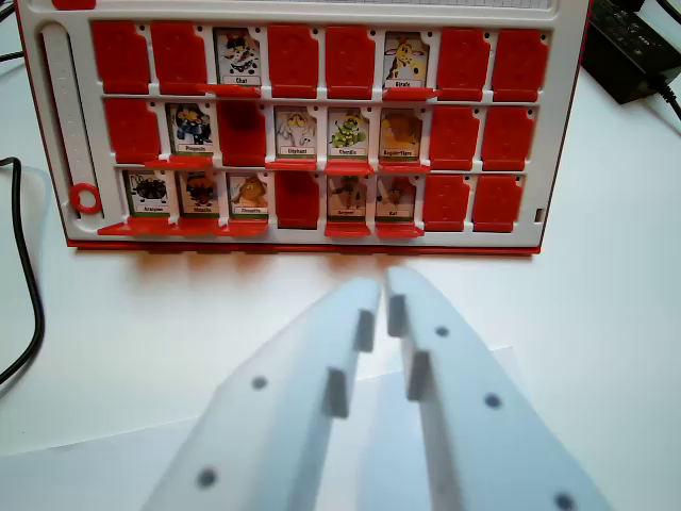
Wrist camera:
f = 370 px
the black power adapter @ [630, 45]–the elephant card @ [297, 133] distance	11 in
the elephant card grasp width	1 in
